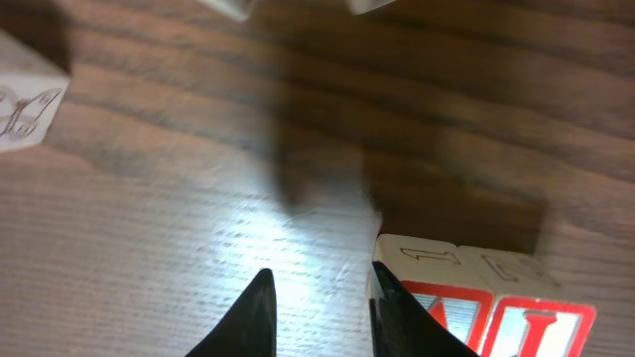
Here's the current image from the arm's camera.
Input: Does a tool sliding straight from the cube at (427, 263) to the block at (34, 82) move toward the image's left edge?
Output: Yes
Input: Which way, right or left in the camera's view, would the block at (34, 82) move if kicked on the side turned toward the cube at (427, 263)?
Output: Left
